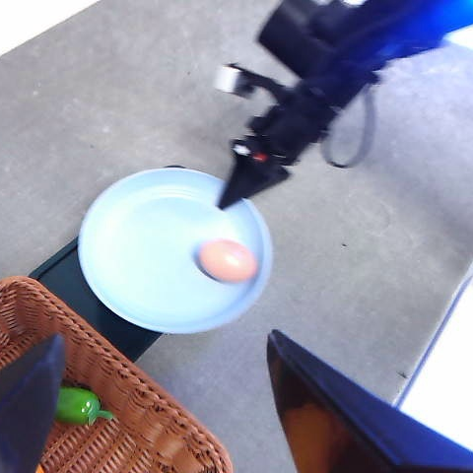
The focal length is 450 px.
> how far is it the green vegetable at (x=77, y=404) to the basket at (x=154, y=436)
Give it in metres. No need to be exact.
0.08
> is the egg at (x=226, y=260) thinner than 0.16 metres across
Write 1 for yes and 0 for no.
1
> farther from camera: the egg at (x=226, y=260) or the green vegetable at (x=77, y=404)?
egg
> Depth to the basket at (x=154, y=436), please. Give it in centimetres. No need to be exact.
41
